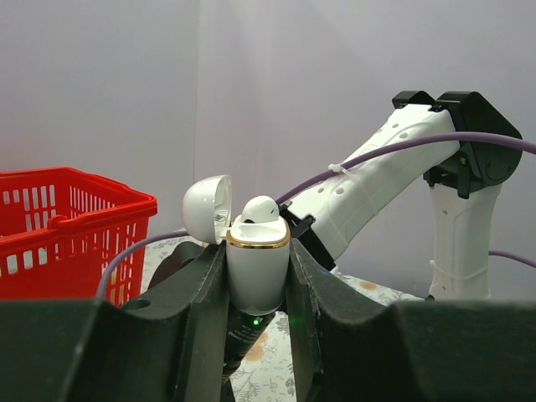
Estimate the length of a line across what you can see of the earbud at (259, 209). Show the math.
Real size ~ 1.4 cm
Endpoints: (243, 209), (278, 209)
Size in pixels = 278 - 243 = 35 px
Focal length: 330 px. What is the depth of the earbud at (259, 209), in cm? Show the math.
Depth = focal length * real size / size in pixels = 330 * 1.4 / 35 = 13.2 cm
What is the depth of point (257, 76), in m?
0.883
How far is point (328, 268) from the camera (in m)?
0.313
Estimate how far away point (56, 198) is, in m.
0.655
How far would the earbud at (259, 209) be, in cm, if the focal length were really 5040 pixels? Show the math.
Depth = focal length * real size / size in pixels = 5040 * 1.4 / 35 = 201.6 cm
